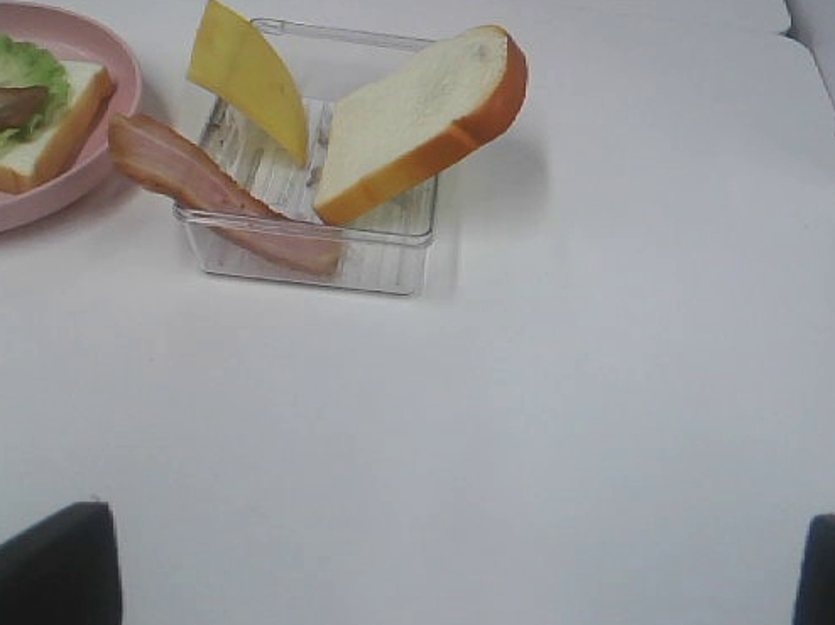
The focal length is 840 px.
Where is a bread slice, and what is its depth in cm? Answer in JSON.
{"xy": [408, 125], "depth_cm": 45.5}
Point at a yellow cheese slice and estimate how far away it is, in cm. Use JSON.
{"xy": [235, 63], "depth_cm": 49.1}
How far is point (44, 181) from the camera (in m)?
0.471
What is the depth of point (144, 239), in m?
0.471
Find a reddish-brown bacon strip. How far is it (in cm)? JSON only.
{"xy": [152, 152], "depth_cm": 41.3}
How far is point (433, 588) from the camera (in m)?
0.356
